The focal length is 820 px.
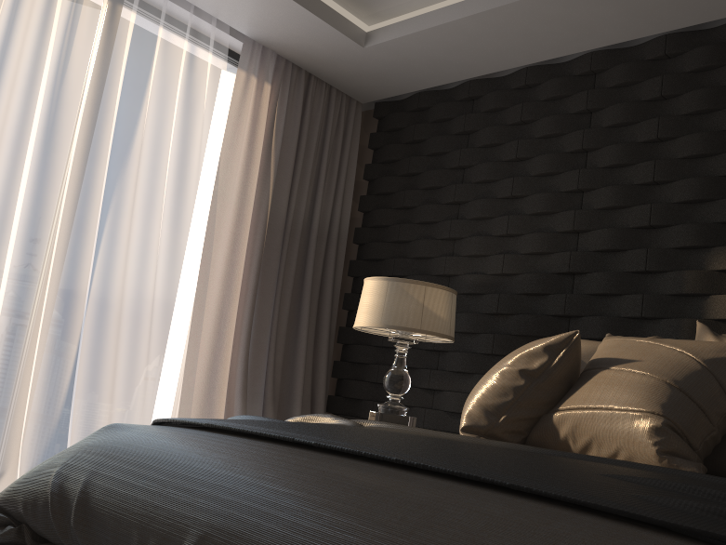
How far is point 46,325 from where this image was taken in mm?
3739

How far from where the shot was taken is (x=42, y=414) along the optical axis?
371 cm

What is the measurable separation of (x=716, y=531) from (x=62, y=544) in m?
1.45

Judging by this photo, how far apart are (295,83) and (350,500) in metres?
3.65

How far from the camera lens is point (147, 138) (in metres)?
4.06

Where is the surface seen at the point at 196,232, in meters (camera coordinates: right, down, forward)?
(-0.83, -0.21, 4.27)

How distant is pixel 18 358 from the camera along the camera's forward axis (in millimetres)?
3564

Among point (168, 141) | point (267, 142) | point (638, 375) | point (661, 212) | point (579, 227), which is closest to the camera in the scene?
point (638, 375)

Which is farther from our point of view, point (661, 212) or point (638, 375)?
point (661, 212)

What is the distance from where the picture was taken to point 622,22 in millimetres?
3527

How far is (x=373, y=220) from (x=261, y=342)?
3.17 ft

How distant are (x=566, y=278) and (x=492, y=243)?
501 mm

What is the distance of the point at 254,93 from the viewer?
14.9 ft

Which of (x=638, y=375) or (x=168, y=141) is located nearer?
(x=638, y=375)

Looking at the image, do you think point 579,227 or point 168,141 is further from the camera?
point 168,141

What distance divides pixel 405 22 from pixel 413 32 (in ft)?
0.31

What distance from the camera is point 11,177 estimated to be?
3.53m

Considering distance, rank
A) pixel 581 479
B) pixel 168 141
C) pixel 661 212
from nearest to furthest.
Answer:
pixel 581 479 → pixel 661 212 → pixel 168 141

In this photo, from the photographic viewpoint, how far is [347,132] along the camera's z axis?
505cm

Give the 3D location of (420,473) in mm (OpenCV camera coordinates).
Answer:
(106, 368, 1506)

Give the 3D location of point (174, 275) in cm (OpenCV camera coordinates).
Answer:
(-92, 1, 417)

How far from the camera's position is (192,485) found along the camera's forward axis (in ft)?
5.42

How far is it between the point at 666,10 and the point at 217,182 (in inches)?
92.6
